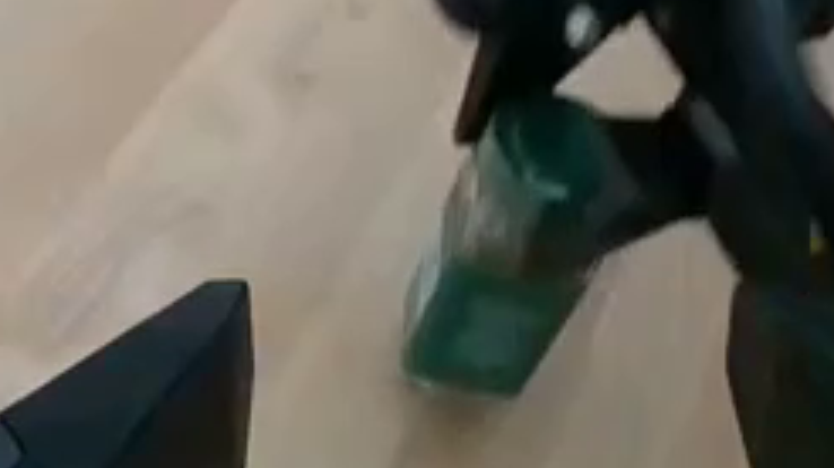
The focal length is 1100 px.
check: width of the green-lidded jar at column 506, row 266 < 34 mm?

nope

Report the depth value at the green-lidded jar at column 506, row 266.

0.31 m

